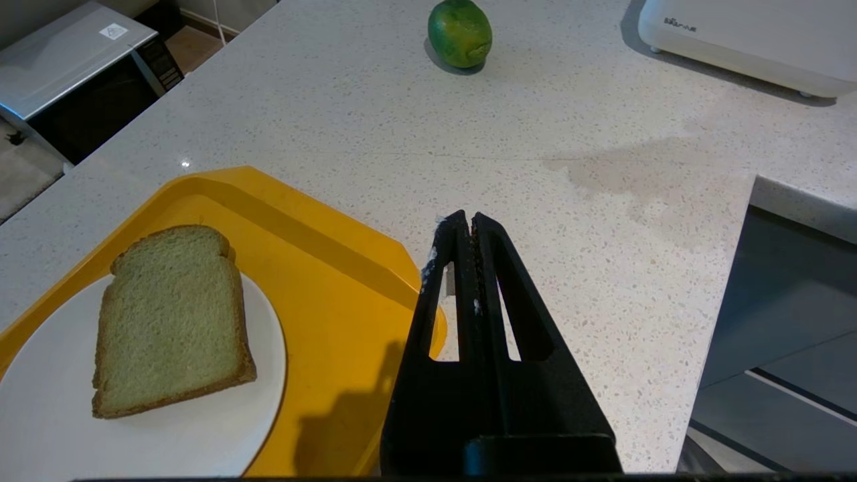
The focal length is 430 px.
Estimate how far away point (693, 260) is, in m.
0.378
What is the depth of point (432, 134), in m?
0.456
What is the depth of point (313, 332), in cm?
35.0
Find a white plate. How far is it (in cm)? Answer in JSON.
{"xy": [40, 416], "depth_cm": 30.6}
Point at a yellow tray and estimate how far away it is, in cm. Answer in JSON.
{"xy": [321, 268], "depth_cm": 37.7}
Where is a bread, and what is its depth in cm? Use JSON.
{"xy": [171, 318], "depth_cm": 32.8}
